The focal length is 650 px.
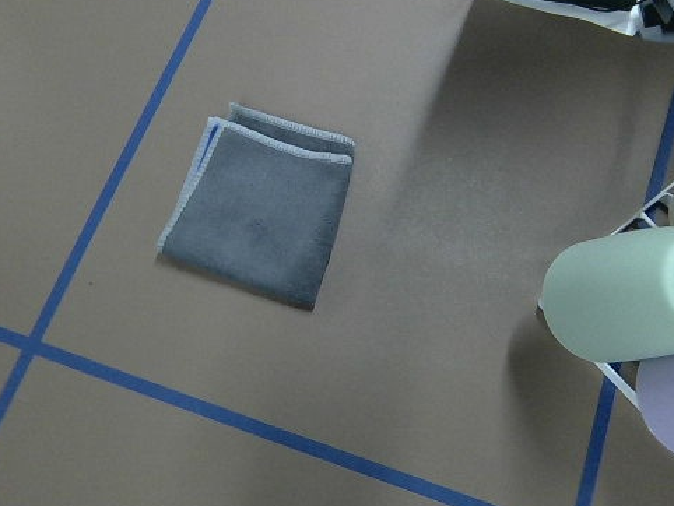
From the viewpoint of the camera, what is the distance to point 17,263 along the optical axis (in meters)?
0.491

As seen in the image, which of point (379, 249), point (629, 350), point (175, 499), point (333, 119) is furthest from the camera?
point (333, 119)

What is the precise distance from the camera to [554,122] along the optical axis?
1.687 feet

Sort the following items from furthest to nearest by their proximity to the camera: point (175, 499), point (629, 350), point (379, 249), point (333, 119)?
point (333, 119)
point (379, 249)
point (175, 499)
point (629, 350)

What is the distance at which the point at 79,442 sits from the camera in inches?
17.64

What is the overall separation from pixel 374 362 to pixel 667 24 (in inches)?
14.81

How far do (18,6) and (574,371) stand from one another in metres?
0.544

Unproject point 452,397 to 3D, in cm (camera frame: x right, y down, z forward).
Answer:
(8.1, 10.1, 45.0)

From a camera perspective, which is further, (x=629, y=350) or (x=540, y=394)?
(x=540, y=394)

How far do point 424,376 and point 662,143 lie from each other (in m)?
0.265

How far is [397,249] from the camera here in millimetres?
485

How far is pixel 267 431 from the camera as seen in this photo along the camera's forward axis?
44.7 centimetres

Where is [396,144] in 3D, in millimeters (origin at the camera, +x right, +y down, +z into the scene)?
(47, -86, 512)

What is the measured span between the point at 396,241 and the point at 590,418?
18.5cm

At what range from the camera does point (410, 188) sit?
50.0 cm

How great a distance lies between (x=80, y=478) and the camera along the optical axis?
0.440 m

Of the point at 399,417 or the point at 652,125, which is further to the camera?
the point at 652,125

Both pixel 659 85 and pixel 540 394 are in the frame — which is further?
pixel 659 85

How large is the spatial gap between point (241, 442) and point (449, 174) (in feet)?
0.830

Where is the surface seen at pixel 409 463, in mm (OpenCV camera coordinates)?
(49, 143, 437)

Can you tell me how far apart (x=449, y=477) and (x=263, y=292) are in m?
0.184

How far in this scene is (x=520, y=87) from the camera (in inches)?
20.67

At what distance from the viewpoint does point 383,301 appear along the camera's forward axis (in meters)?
0.473
